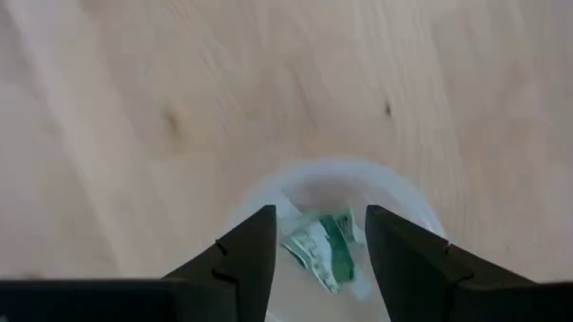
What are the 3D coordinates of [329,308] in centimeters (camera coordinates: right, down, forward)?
(2.8, 9.5, 19.5)

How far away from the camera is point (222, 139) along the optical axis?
0.19 m

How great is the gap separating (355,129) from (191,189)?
0.11 metres

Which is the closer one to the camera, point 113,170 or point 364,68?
point 364,68

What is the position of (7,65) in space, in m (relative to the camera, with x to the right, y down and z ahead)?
(-0.176, -0.060, 0.194)

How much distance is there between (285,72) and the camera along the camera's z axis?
180 mm

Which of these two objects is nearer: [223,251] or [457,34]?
[223,251]

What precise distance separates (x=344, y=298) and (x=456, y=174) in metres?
0.10

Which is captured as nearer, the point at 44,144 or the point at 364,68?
the point at 364,68

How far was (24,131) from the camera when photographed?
199mm

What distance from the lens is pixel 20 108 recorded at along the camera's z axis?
0.20 m

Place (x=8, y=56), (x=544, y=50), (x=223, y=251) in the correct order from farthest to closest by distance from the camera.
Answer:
(x=8, y=56) > (x=544, y=50) > (x=223, y=251)

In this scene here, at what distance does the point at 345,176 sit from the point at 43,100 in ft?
0.64

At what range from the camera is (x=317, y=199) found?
18.8 cm

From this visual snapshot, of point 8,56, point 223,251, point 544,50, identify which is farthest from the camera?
point 8,56

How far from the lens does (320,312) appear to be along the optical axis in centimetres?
19.6

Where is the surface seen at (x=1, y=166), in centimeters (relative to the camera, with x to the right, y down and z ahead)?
(-18.9, 0.3, 20.3)

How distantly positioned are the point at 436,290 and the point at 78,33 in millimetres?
227

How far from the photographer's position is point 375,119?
7.03 inches

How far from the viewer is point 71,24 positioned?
7.36 inches

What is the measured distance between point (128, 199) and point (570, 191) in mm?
269

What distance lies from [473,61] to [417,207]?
8.9 cm

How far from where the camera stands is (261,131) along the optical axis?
18.5 centimetres
